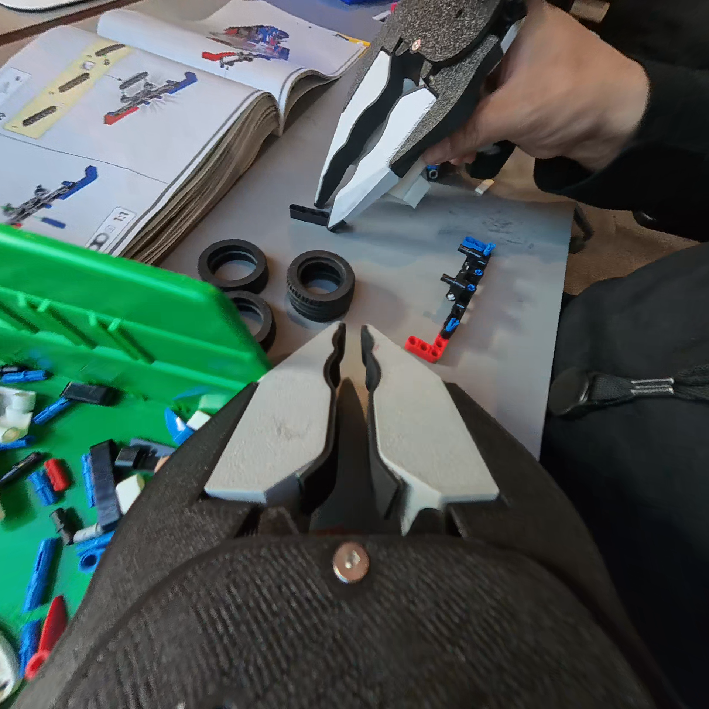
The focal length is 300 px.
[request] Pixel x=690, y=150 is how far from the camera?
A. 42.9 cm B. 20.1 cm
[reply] B
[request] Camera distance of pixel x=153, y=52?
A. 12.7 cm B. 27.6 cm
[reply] B
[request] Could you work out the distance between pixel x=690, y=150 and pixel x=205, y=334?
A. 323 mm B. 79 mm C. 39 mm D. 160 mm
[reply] A
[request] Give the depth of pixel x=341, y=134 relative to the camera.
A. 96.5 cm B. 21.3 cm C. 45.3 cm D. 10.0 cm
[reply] B
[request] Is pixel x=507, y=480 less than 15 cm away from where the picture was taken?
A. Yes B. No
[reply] A
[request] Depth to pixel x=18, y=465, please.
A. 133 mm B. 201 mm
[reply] A
